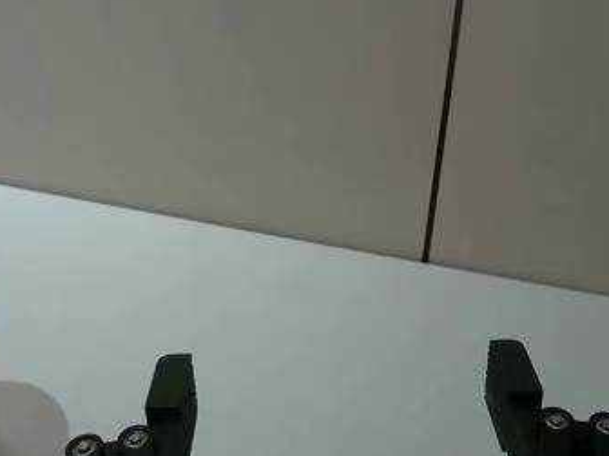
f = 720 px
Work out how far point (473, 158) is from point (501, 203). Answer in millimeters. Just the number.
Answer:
41
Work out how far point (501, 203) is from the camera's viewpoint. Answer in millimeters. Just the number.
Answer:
506
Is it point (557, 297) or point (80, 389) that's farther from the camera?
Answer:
point (557, 297)
